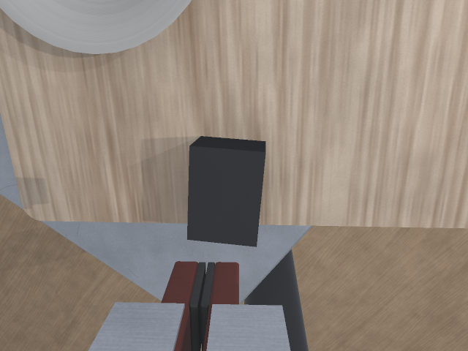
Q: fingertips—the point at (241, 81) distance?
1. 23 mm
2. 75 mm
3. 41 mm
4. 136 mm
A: 4
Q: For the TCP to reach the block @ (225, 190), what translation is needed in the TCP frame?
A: 2 mm to the right, 2 mm up, 85 mm forward
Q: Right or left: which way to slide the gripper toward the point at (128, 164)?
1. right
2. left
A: 2
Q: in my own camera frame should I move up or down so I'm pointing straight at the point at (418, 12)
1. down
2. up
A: 2
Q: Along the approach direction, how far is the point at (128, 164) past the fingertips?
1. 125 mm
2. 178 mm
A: 1
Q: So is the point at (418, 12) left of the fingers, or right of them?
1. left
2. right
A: 2
